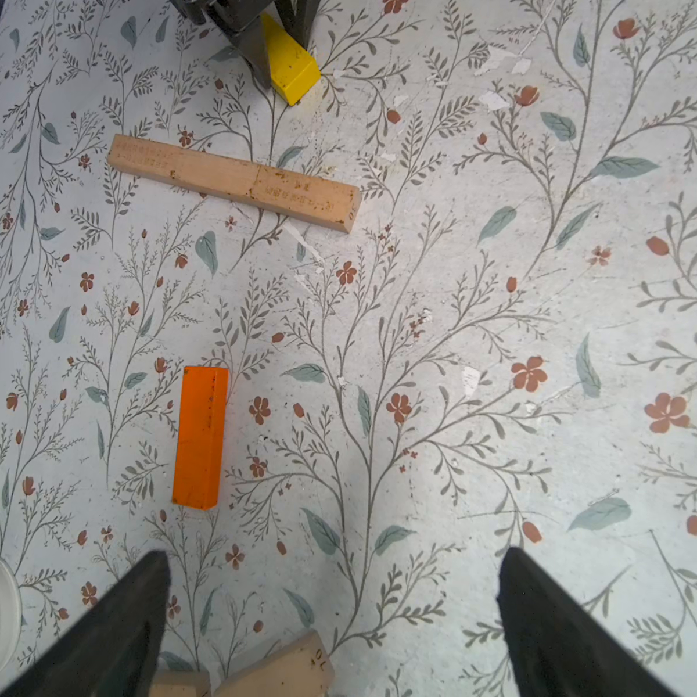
Suppose the orange block at (205, 381) and a cup placed at the exact middle of the image trade positions. Which way does the cup travel, right or left? left
If a scanner read this picture from top to bottom, which of the yellow block at (294, 71) or the orange block at (205, 381) would get scanned first? the yellow block
Suppose the picture is shown in a mirror. Does the orange block at (205, 381) then appear on the right? yes
